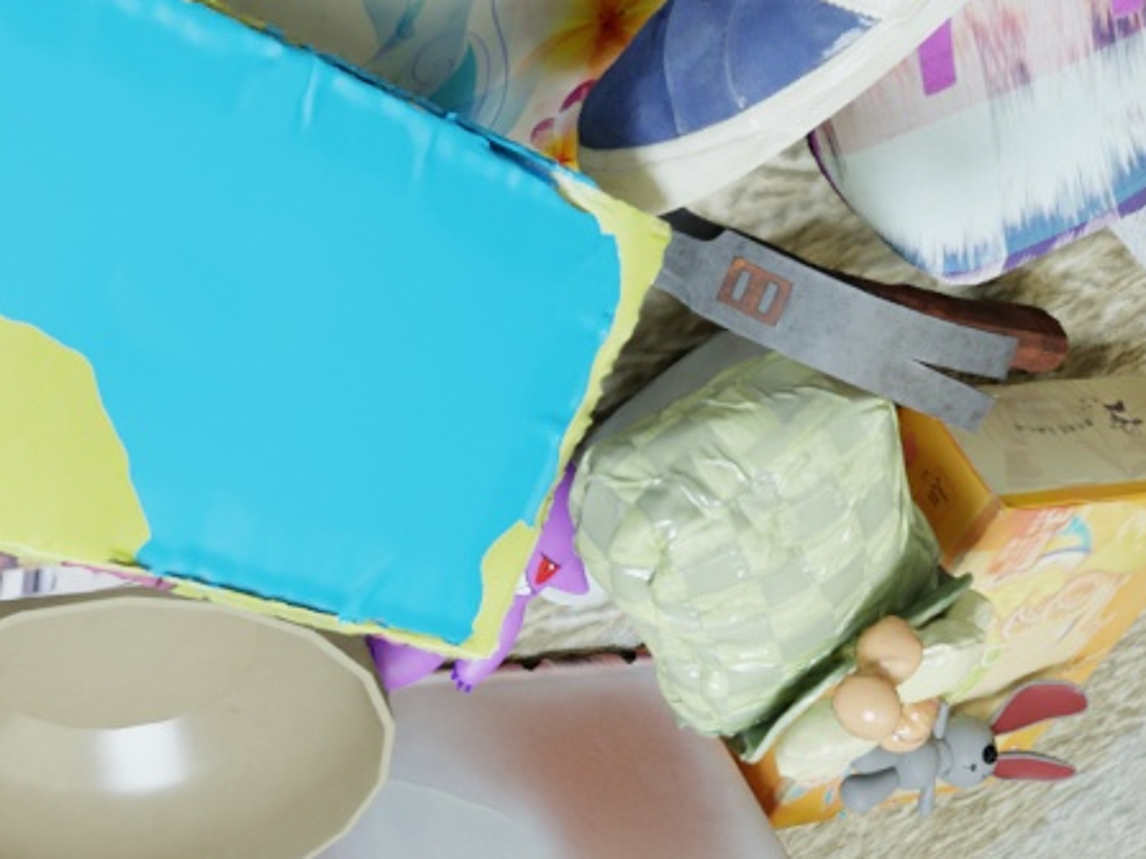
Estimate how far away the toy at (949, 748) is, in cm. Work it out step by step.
Edges: (855, 763), (1082, 711)
Physical size across the line of sight ≈ 9.1 cm
Apparent size = sqrt((1082 - 855)^2 + (763 - 711)^2) = 233 px
Focal length ≈ 2350 px
Depth = focal length * physical size / apparent size = 2350 * 9.1 / 233 = 91.8 cm
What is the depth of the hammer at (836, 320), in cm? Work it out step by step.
Edges: (661, 262), (1052, 369)
Physical size across the line of sight ≈ 12.8 cm
Apparent size = sqrt((1052 - 661)^2 + (369 - 262)^2) = 405 px
Depth = focal length * physical size / apparent size = 2350 * 12.8 / 405 = 74.3 cm
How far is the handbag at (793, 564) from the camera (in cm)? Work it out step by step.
Edges: (652, 383), (850, 671)
Physical size across the line of sight ≈ 11.3 cm
Apparent size = sqrt((850 - 652)^2 + (671 - 383)^2) = 349 px
Depth = focal length * physical size / apparent size = 2350 * 11.3 / 349 = 76.1 cm
